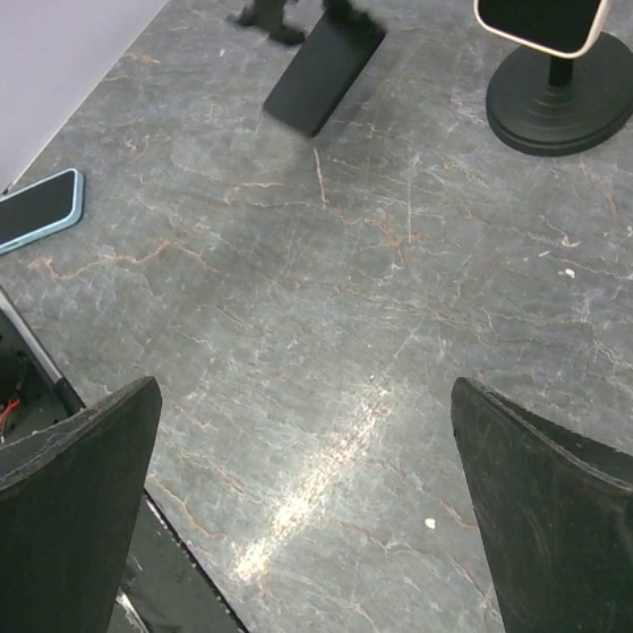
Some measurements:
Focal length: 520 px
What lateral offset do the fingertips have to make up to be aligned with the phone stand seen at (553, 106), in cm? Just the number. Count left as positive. -19.3
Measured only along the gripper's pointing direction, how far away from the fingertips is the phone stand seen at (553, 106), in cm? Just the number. 30.2
